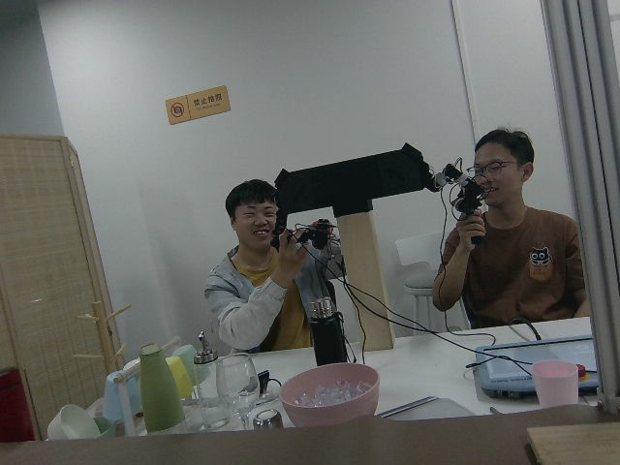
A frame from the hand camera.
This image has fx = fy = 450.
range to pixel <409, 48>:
244 centimetres
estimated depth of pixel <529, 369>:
92 centimetres
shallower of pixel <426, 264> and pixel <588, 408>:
pixel <588, 408>
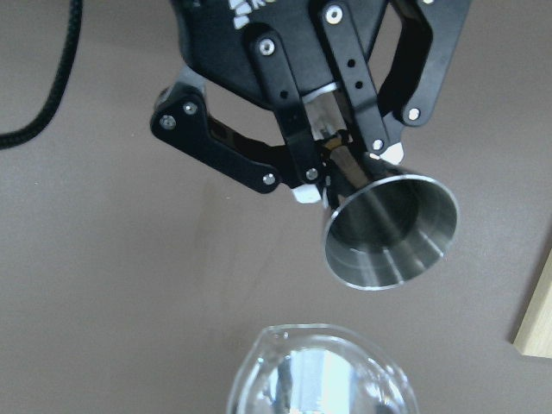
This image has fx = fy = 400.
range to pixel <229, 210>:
37 centimetres
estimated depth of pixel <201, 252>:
38 centimetres
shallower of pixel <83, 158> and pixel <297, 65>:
pixel <297, 65>
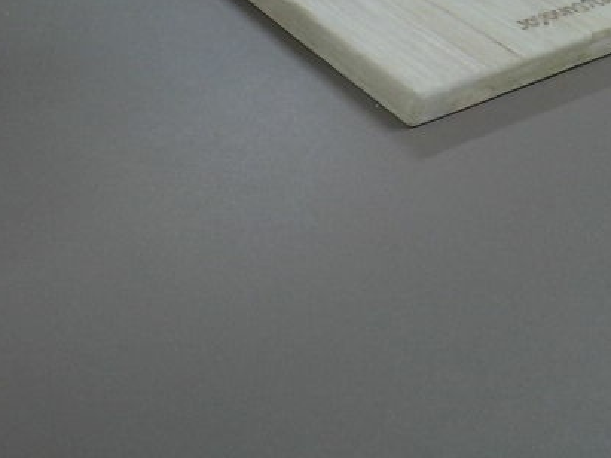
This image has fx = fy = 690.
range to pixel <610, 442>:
20 centimetres
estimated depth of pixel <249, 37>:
37 centimetres
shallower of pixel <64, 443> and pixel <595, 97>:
pixel <64, 443>
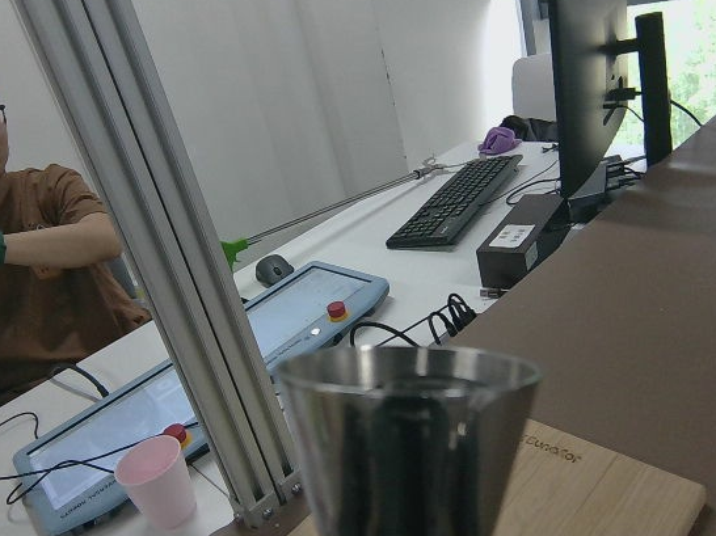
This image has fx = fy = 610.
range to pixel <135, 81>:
40 centimetres
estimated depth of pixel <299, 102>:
258 centimetres
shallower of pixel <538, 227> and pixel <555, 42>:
pixel <555, 42>
